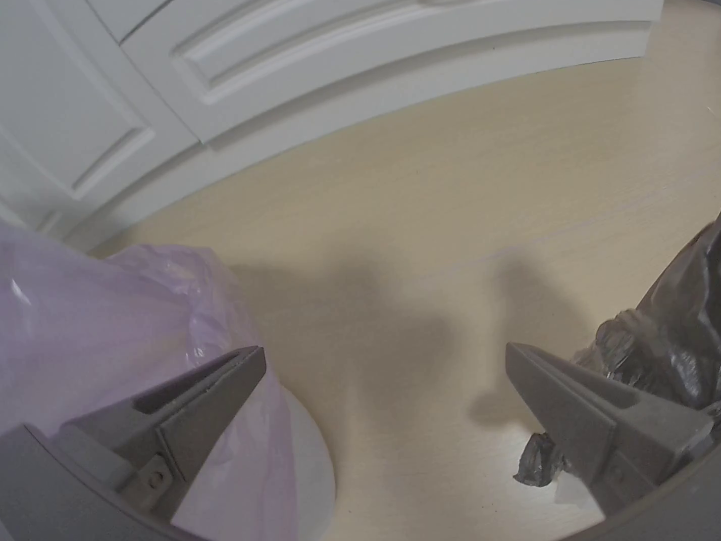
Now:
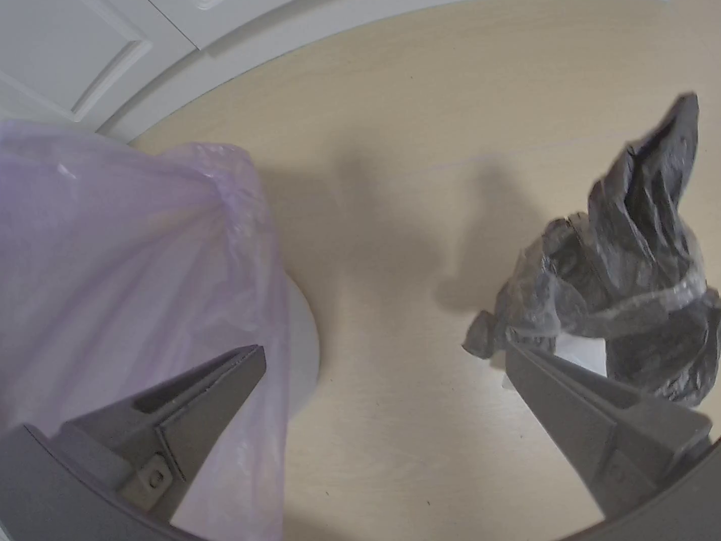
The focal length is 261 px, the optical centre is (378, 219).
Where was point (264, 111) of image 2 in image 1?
[266, 209]
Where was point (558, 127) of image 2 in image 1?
[573, 207]
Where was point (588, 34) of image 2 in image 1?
[582, 106]
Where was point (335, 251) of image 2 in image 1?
[347, 367]
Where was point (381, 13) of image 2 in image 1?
[381, 109]
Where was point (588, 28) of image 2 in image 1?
[581, 100]
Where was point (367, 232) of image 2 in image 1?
[383, 345]
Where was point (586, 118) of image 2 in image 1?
[599, 193]
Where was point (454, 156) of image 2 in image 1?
[471, 253]
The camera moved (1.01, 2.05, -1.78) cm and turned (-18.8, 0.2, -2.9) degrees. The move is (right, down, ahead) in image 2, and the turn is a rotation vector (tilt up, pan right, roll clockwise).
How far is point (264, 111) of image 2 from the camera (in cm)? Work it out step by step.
Same point in image 1: (266, 209)
Lens distortion: too large to triangulate
Depth ≈ 32.4 cm
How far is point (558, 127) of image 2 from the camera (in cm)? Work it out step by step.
Same point in image 1: (573, 207)
Lens distortion: too large to triangulate
Depth ≈ 22.1 cm
